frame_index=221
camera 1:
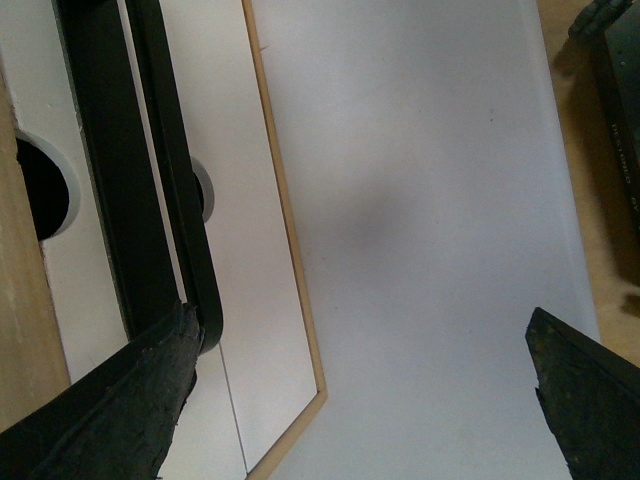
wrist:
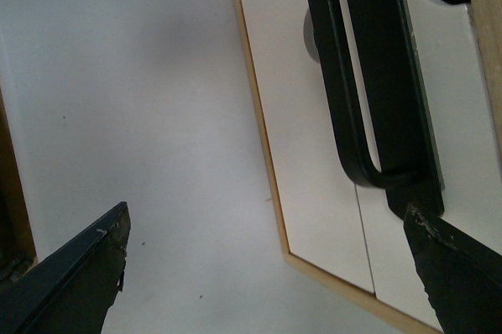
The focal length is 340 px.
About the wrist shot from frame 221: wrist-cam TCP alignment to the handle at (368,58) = 2.1 in to the right and 1.0 in up.
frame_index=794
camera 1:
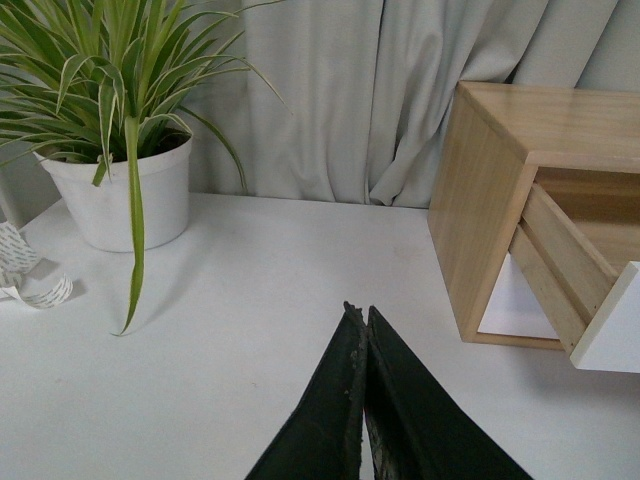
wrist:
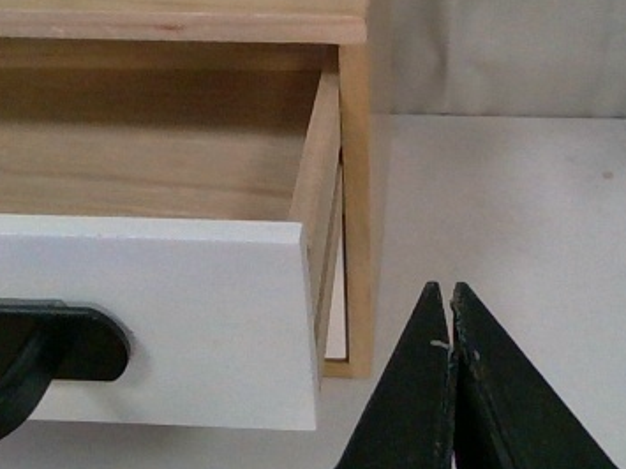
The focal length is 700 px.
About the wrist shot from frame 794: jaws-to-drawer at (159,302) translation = 2.6 in to the left, 2.5 in down and 2.6 in forward.
